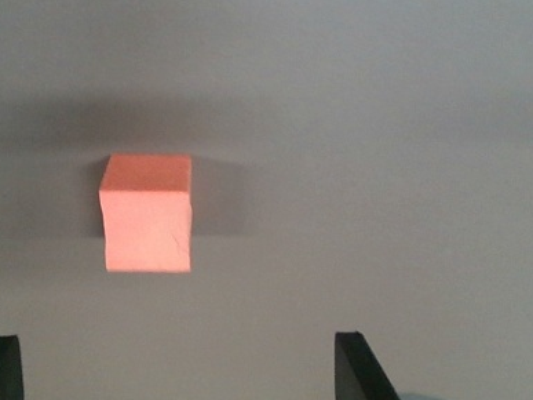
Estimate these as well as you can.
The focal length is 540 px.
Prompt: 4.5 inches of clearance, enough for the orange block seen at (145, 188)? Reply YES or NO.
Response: YES

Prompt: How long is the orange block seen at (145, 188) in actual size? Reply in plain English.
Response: Roughly 3.4 inches.

